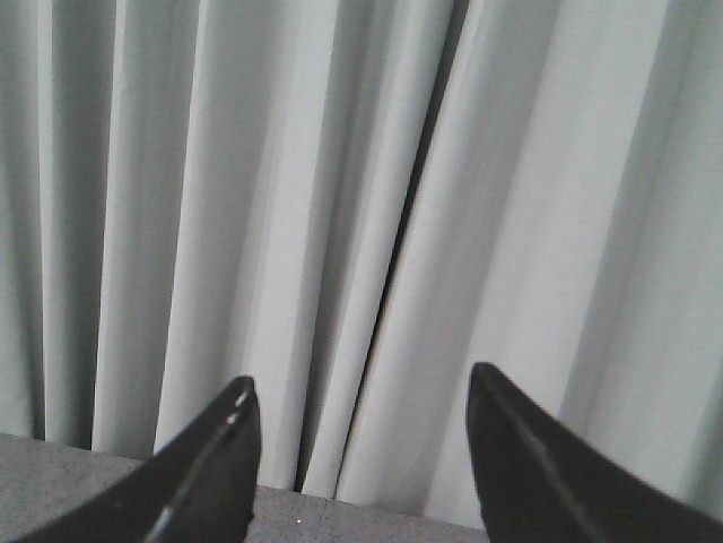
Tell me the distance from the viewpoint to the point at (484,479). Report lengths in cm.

approx. 10.1 cm

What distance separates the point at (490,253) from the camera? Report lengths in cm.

approx. 65.1 cm

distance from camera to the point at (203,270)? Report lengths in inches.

approx. 26.2 in

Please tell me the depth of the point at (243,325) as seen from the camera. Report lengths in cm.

approx. 69.3 cm

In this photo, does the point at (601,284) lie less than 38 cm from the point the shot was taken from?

no

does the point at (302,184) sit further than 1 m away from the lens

no

